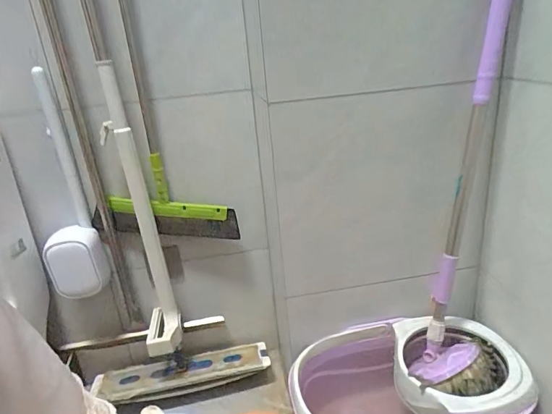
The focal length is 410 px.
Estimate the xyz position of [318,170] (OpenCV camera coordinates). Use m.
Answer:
(0.079, -0.068, 0.771)

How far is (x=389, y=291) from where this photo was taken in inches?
33.38

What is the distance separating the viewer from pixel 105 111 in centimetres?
78.4

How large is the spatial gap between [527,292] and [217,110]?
2.158ft

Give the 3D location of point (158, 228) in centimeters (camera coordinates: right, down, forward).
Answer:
(-26.0, 4.7, 91.8)

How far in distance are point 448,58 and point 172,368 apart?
87.8 cm

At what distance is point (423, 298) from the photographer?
0.84 metres

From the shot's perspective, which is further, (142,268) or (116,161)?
(142,268)

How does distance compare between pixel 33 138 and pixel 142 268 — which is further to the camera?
pixel 142 268

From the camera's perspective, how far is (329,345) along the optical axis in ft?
2.74

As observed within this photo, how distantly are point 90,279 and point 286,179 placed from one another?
0.47m

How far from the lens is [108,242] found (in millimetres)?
913

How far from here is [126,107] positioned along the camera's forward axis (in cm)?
78.1

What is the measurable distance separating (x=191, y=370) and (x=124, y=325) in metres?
0.19

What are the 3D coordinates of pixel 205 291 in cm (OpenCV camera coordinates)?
(-17.2, 20.5, 100.6)

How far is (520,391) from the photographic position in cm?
67.2

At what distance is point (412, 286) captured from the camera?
842 millimetres

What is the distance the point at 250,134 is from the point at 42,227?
1.597 ft

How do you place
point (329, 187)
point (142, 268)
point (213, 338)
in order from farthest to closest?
1. point (213, 338)
2. point (142, 268)
3. point (329, 187)

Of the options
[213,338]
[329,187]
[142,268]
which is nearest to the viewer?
[329,187]

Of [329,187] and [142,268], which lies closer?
[329,187]

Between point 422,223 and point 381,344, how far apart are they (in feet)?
0.88

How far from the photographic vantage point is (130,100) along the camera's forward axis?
776 mm
